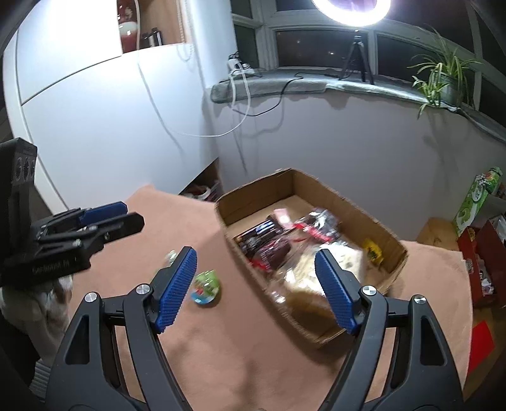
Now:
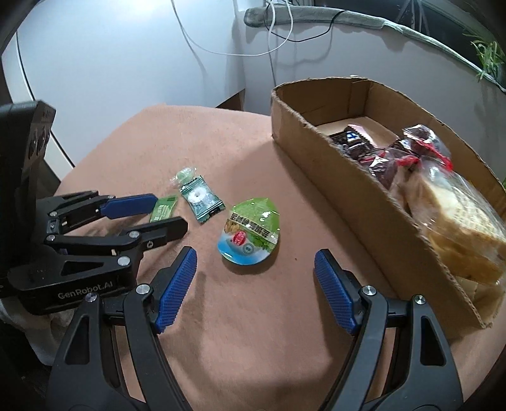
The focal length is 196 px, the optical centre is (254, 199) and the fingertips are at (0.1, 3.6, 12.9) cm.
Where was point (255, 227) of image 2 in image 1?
[206, 285]
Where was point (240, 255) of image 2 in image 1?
[200, 299]
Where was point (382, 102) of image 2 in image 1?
[303, 185]
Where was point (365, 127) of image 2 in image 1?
[288, 208]
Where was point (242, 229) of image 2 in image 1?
[201, 286]
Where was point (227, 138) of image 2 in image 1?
[195, 227]
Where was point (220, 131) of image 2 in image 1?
[191, 221]
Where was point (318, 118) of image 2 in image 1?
[253, 208]
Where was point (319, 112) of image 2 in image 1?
[252, 204]
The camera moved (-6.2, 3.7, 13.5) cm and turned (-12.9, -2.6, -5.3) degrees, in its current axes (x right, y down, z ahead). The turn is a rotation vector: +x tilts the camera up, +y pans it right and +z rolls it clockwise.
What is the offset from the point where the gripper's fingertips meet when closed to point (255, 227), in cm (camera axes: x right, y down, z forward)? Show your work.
Same point in image 1: (206, 285)
Lens distortion: too large to triangulate
Depth ≈ 12.7 cm
Right of the camera = (x − centre x) × depth / focal length = (255 − 254) × 12.7 / 196 = 0.1 cm
Down from the camera = (y − centre y) × depth / focal length = (227 − 199) × 12.7 / 196 = 1.8 cm
Offset = (right, down, depth) − fingertips = (0.1, 1.8, 12.7) − (0.1, 3.6, 12.9) = (0.0, -1.8, -0.2) cm
Between the fingers? maybe
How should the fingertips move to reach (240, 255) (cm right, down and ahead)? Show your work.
Same point in image 1: (200, 299)
Lens distortion: too large to triangulate
Depth ≈ 12.2 cm
Right of the camera = (x − centre x) × depth / focal length = (240 − 254) × 12.2 / 196 = -0.9 cm
Down from the camera = (y − centre y) × depth / focal length = (255 − 199) × 12.2 / 196 = 3.5 cm
Offset = (right, down, depth) − fingertips = (-0.9, 3.5, 12.2) − (0.1, 3.6, 12.9) = (-1.0, -0.1, -0.7) cm
Between the fingers? yes
